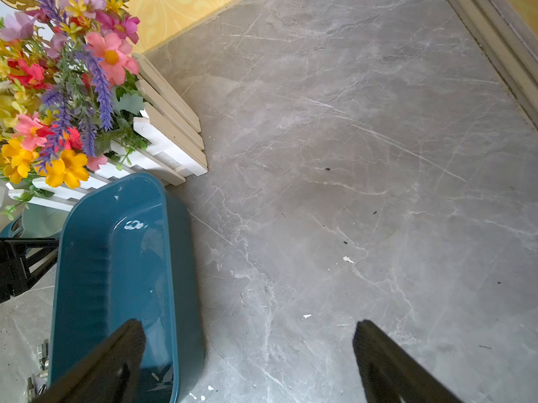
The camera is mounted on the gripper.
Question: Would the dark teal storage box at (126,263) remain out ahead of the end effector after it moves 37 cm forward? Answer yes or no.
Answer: no

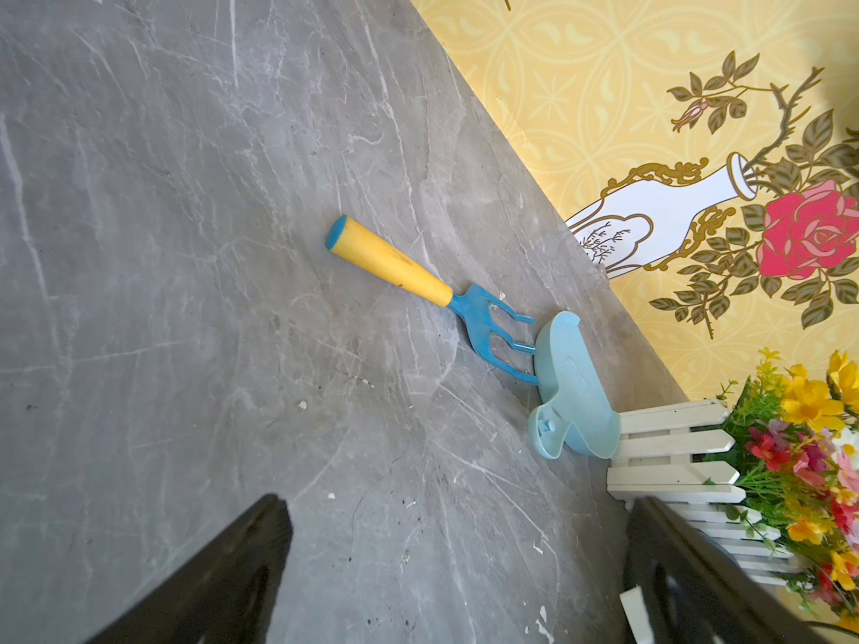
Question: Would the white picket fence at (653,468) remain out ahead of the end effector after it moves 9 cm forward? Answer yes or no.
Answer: yes

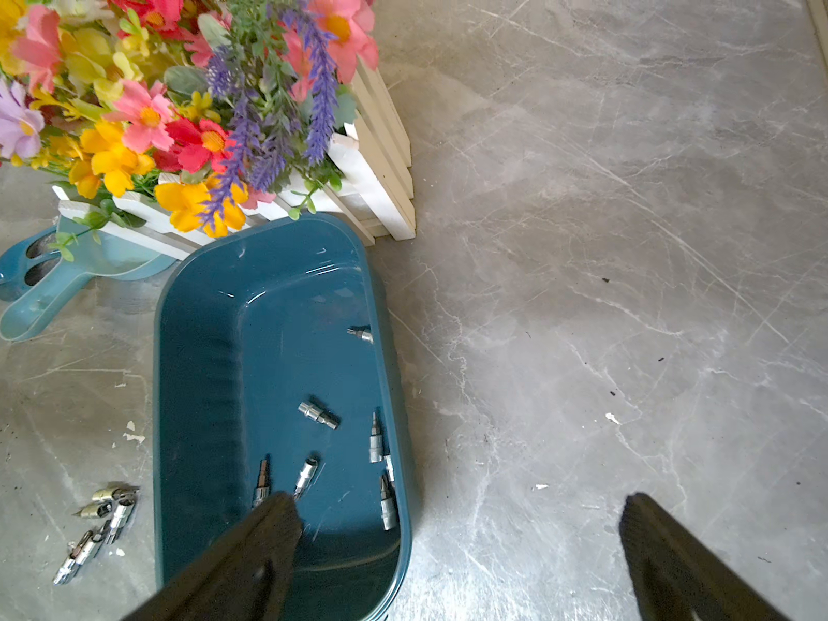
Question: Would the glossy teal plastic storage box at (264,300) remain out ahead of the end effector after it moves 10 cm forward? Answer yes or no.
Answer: yes

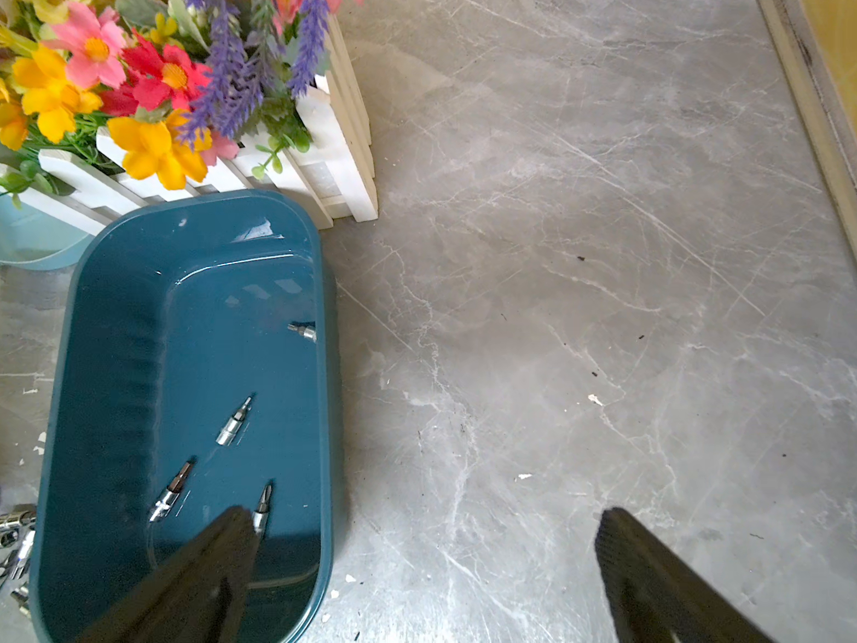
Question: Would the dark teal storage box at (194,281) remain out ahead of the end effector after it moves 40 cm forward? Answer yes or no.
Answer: no

